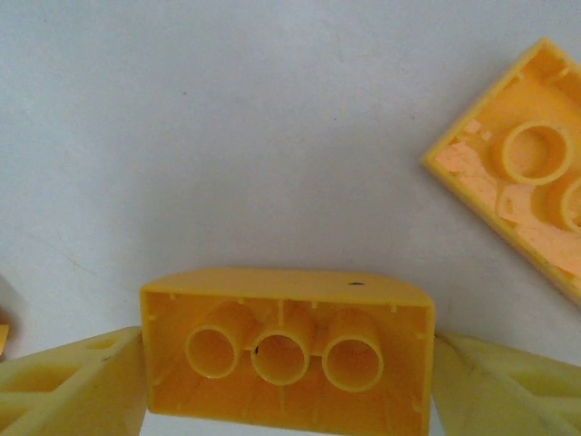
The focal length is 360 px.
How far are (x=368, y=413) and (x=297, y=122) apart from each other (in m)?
0.07

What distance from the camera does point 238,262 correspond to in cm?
10.0

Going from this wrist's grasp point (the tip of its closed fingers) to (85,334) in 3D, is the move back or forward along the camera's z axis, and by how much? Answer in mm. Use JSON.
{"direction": "forward", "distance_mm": 18}

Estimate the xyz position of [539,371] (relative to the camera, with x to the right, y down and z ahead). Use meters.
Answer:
(0.050, 0.031, 0.071)

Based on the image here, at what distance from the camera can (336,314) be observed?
3.25 inches

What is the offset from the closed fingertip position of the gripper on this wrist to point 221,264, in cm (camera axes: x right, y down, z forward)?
(-2.0, -2.0, 0.7)

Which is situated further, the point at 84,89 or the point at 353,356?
the point at 84,89

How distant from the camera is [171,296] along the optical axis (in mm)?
80

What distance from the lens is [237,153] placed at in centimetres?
9.6

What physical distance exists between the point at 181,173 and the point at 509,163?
81mm

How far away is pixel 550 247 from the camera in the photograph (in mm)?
82

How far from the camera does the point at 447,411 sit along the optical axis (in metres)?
0.08

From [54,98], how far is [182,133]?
1.63 inches

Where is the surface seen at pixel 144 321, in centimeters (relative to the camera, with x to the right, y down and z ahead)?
(-3.3, 2.3, 8.1)

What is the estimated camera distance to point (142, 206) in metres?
0.10

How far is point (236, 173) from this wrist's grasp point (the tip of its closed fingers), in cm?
4.8

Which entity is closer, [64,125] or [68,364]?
[68,364]

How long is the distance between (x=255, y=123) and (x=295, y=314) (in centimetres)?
5.0

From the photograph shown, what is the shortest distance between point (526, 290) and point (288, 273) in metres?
0.06

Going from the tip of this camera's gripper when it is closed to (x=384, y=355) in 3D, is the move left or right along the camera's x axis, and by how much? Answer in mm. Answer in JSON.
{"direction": "right", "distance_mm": 20}

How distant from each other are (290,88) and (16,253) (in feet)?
0.33

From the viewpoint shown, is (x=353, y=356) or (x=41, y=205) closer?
(x=353, y=356)

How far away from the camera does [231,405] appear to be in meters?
0.08

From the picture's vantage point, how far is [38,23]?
101 millimetres

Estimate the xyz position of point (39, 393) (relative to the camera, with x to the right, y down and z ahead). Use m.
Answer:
(-0.043, 0.030, 0.061)
